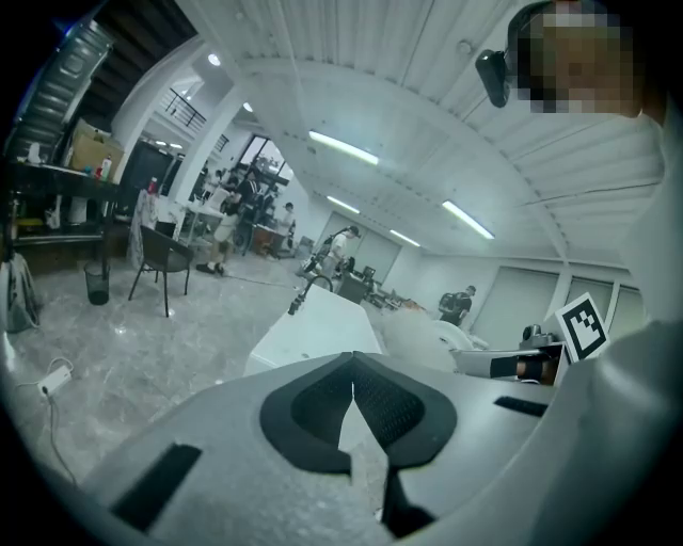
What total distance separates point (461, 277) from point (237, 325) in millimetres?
5094

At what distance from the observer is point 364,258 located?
541.0 cm

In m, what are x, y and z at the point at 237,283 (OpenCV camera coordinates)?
(-1.593, 0.134, 2.100)

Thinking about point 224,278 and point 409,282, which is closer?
point 224,278

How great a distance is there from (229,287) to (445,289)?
5159 mm

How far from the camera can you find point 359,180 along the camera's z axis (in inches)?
142.23

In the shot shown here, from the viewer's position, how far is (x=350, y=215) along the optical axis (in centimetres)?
538.7

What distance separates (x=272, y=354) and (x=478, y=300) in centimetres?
437.6

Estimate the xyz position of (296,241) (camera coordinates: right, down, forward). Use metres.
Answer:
(-1.790, -1.156, 5.540)

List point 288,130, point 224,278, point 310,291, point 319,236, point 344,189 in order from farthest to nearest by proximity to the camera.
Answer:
point 319,236, point 344,189, point 288,130, point 224,278, point 310,291

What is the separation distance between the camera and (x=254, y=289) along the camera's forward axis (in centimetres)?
222.6

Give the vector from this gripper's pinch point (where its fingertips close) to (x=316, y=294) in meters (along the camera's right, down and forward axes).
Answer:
(-0.368, 0.197, 1.791)

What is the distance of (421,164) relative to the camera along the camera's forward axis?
2.12m

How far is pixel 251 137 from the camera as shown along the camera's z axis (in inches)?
212.55

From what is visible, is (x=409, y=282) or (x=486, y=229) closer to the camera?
(x=486, y=229)

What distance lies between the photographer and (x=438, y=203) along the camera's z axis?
9.413 ft

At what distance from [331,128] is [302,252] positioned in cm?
414.4

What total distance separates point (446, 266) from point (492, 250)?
168.8cm

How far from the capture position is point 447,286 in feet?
14.30

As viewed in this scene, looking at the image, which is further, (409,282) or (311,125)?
(409,282)

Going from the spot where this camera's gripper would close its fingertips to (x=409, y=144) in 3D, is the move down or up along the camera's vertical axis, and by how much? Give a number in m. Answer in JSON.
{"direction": "up", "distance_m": 1.885}

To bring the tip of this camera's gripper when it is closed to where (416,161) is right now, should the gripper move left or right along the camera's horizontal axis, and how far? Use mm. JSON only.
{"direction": "right", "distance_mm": 1083}

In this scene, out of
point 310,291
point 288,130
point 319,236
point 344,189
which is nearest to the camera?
point 310,291

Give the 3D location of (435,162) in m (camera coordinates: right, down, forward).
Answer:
(1.302, -1.629, 1.908)

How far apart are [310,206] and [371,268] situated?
3.12 metres

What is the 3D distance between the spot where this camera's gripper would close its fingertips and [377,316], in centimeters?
420.7

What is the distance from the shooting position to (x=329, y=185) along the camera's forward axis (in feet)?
15.20
